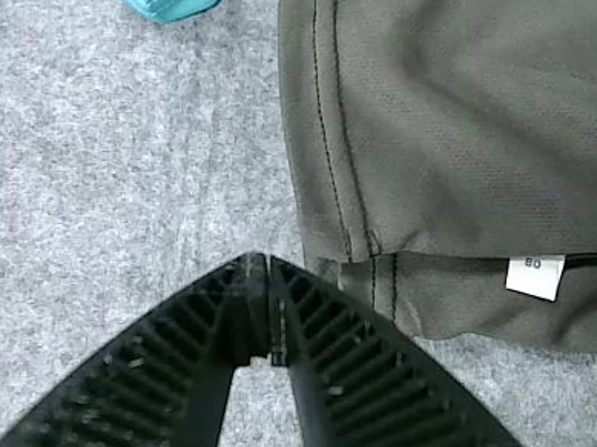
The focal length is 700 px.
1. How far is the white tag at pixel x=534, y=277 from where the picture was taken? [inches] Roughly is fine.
8in
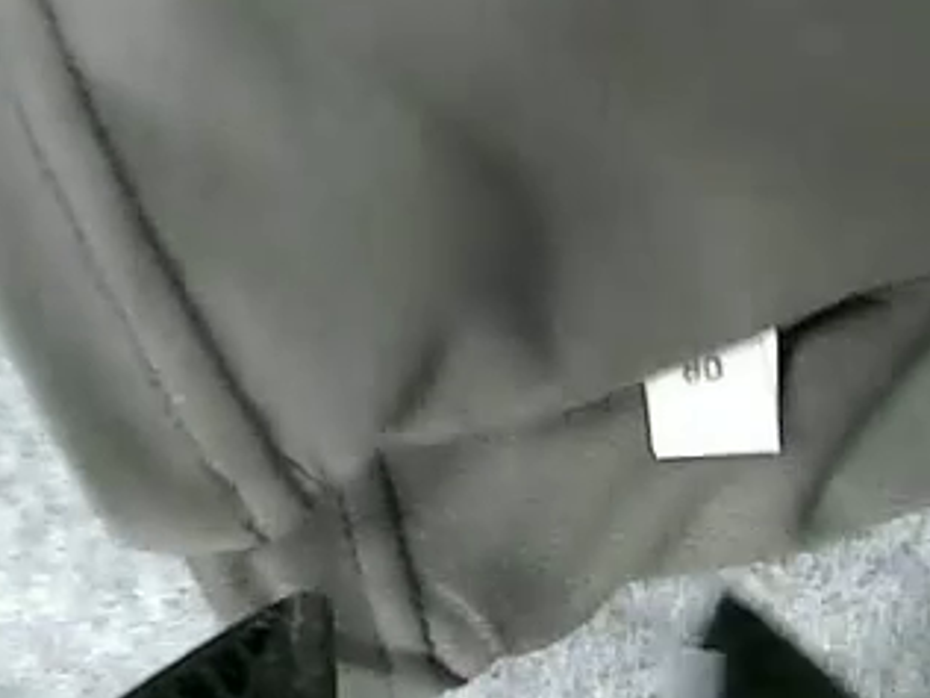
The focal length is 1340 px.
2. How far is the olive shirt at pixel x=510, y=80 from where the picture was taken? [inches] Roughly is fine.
6in
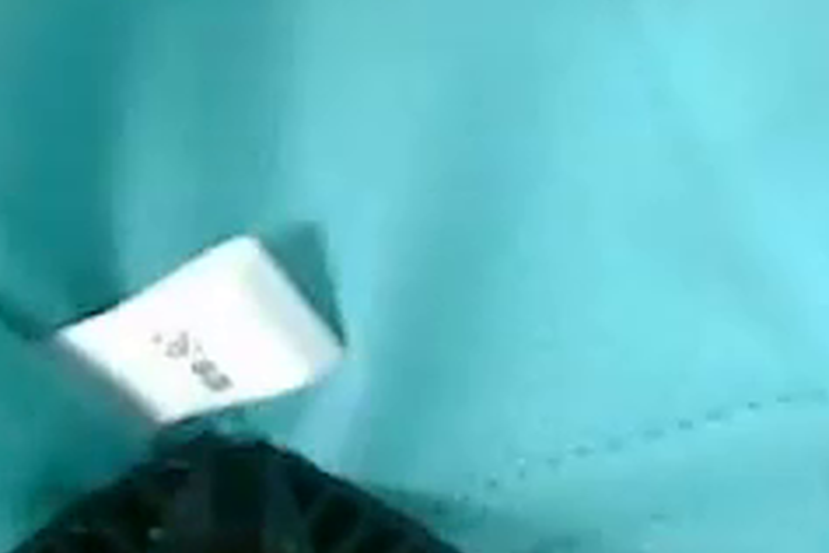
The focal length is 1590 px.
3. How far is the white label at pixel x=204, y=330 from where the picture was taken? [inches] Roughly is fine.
5in
